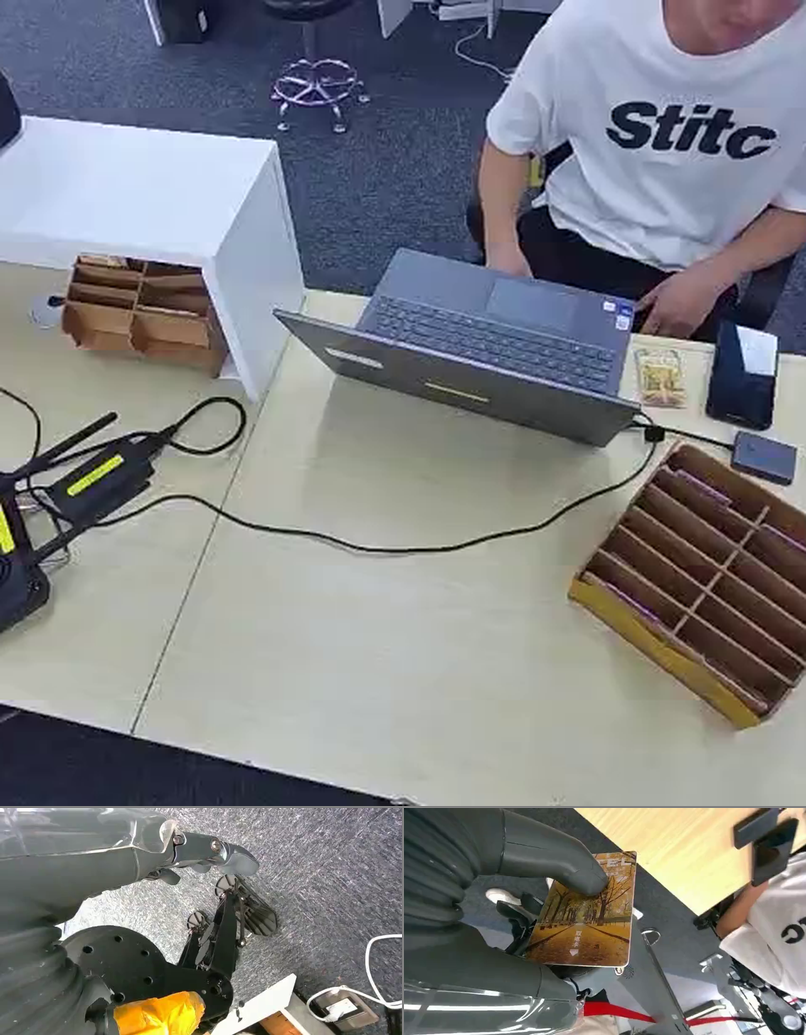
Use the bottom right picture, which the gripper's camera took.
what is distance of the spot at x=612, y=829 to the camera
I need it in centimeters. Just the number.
30.1
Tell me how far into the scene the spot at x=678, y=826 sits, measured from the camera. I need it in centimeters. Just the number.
32.9
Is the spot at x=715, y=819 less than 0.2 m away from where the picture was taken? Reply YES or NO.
NO.
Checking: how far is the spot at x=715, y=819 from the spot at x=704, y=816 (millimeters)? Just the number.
28
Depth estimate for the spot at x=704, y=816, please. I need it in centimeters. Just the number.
33.0
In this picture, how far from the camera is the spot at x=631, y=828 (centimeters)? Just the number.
30.9
